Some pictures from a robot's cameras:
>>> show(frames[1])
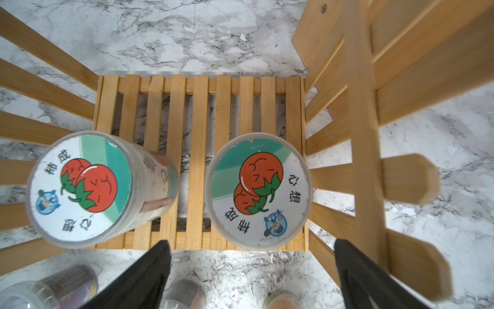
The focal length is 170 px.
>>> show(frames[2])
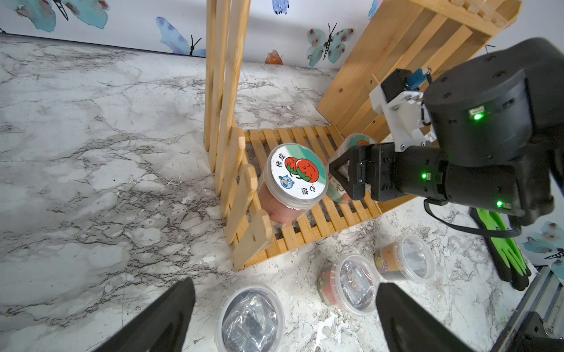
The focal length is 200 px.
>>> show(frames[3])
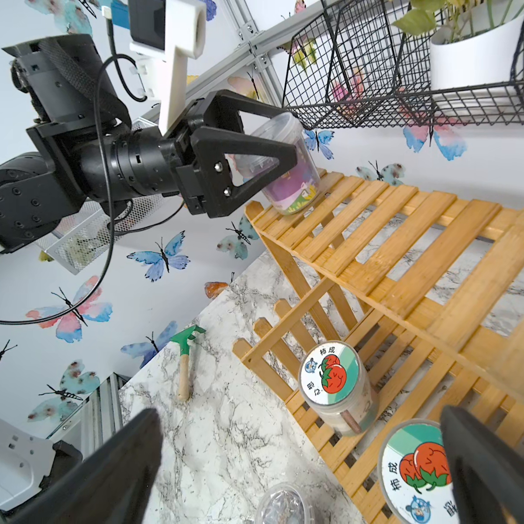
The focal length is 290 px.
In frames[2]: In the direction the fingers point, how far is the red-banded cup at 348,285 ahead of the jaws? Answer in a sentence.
Depth-wise, along the approach, the red-banded cup at 348,285 lies in front of the fingers by 104 mm.
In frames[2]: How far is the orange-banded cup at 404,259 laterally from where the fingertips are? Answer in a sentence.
The TCP must translate sideways to align with the orange-banded cup at 404,259, by 179 mm right.
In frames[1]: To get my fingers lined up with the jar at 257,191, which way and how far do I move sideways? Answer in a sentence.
To line the gripper up with the jar at 257,191, it needs to move 6 mm right.
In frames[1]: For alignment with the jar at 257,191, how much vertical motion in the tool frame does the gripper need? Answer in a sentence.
Measured in the wrist cam image, the jar at 257,191's vertical distance from the end effector's aim line is 5 mm up.
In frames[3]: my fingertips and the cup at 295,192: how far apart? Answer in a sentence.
The straight-line distance between the gripper tips and the cup at 295,192 is 208 mm.
